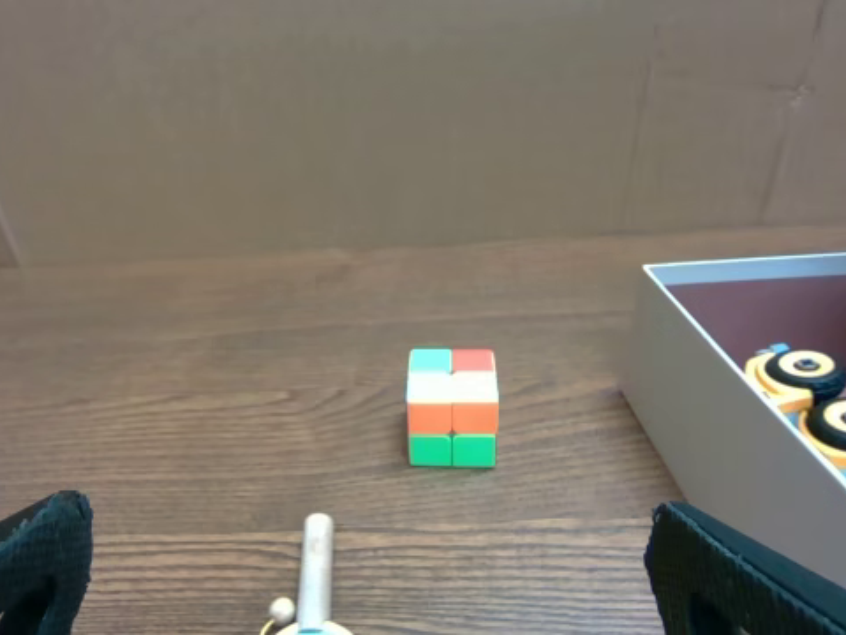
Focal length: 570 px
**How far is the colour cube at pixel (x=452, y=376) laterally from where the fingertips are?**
Around 4.3 centimeters right.

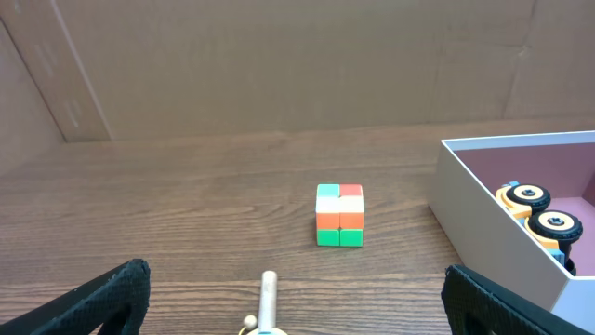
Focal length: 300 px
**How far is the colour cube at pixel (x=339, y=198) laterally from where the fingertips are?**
Around 4.3 centimeters right.

